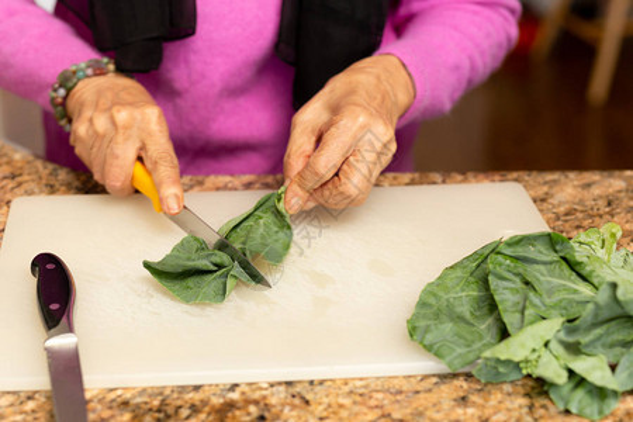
what is distance of the knife with yellow handle seen at x=194, y=224 to the camera
Use m.
=> 1.057 m
Identify the one closer to the camera: point x=213, y=52 or point x=356, y=256.
=> point x=356, y=256
distance from camera to the beaded bracelet in m?
=> 1.154 m
In three-dimensional space, how far apart are the knife with yellow handle seen at x=194, y=224 and the beaded bracelet seen at x=72, y=82 in m?
=> 0.214 m
Give me the direct distance from point x=20, y=170 to point x=213, y=52. Use m.
=> 0.232 m
So how far away from us is point x=100, y=222 in this picture in m?
=> 1.097 m
i need the depth for point x=20, y=170
Use m.
=> 1.202 m
